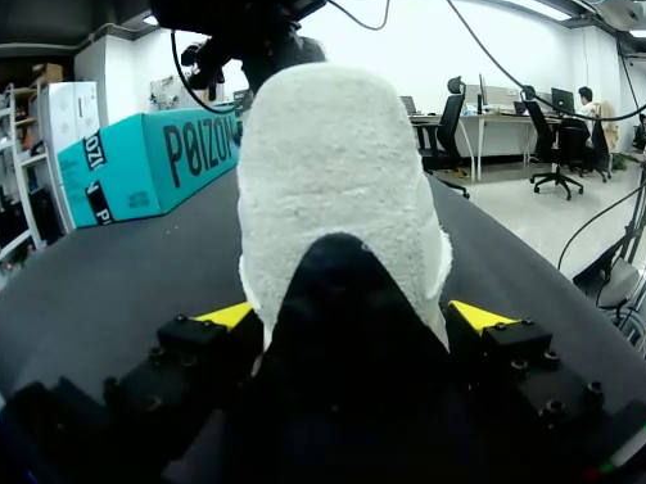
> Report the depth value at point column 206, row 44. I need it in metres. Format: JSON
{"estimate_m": 0.149}
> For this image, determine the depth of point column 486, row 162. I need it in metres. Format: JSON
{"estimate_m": 3.143}
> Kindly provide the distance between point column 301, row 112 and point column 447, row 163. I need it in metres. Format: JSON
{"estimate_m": 2.338}
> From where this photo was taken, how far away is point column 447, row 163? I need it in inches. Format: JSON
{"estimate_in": 80.9}
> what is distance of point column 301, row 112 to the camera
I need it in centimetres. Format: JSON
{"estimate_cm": 6.4}
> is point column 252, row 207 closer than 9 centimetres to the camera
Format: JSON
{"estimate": true}
